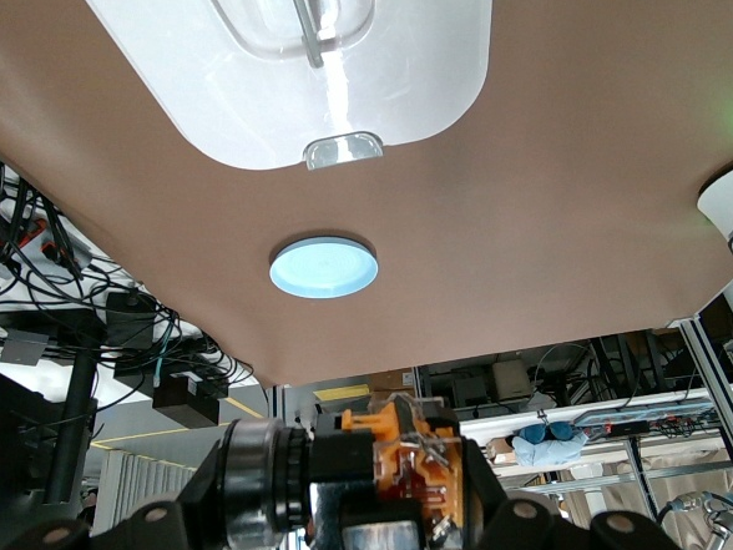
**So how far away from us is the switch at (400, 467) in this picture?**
0.127 metres

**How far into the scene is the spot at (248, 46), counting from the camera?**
0.316 metres

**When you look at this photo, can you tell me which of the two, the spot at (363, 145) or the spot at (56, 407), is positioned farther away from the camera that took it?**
the spot at (56, 407)

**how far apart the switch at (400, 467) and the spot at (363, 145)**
0.309 metres

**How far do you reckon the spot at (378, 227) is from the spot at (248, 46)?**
0.464 metres

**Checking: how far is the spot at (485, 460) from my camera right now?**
0.134 metres

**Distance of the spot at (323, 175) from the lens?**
0.648 metres

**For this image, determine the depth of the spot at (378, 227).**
0.764 metres

